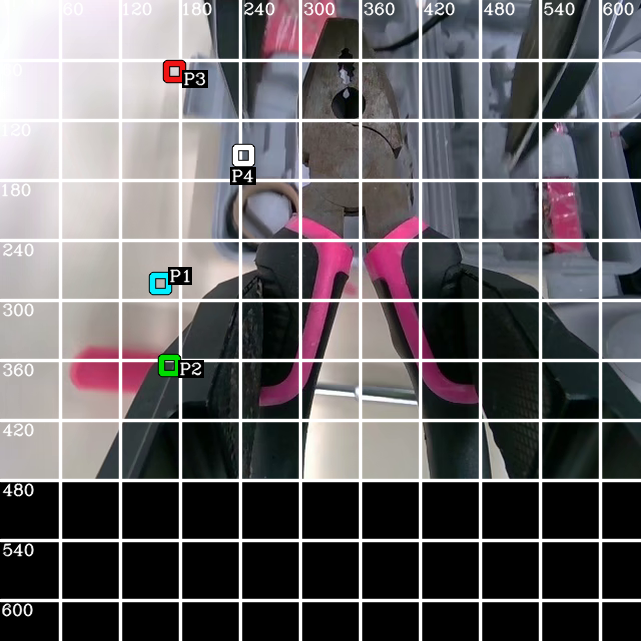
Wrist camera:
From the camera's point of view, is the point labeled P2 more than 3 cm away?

Yep.

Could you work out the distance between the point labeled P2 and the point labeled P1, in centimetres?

About 17.0 cm apart.

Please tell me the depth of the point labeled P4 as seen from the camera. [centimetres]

The point labeled P4 sits about 22.6 cm away.

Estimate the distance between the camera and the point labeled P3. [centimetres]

Roughly 24.9 cm.

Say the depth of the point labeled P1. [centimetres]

Depth: 21.7 cm.

